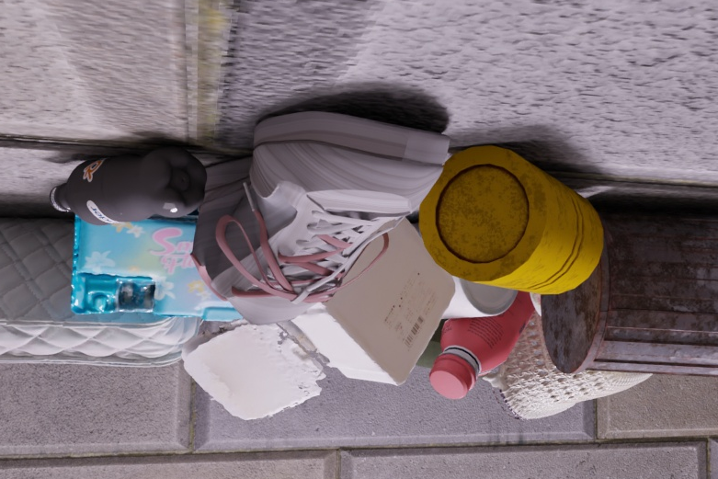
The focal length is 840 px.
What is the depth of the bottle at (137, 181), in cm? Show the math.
Edge pixels: (50, 195), (206, 179)
True span across the line of sight ~ 8.4 cm
Apparent span = sqrt((206 - 50)**2 + (195 - 179)**2) = 157 px
Distance = focal length * true span / apparent span = 840 * 8.4 / 157 = 44.9 cm
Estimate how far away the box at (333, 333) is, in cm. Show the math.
Edge pixels: (218, 403), (447, 274)
True span across the line of sight ~ 17.5 cm
Apparent span = sqrt((447 - 218)**2 + (403 - 274)**2) = 263 px
Distance = focal length * true span / apparent span = 840 * 17.5 / 263 = 55.9 cm
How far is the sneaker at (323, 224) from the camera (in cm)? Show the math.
Edge pixels: (244, 319), (435, 133)
True span across the line of sight ~ 13.8 cm
Apparent span = sqrt((435 - 244)**2 + (319 - 133)**2) = 267 px
Distance = focal length * true span / apparent span = 840 * 13.8 / 267 = 43.4 cm
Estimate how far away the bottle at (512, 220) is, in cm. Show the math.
Edge pixels: (419, 220), (601, 220)
True span across the line of sight ~ 10.7 cm
Apparent span = 601 - 419 = 182 px
Distance = focal length * true span / apparent span = 840 * 10.7 / 182 = 49.4 cm
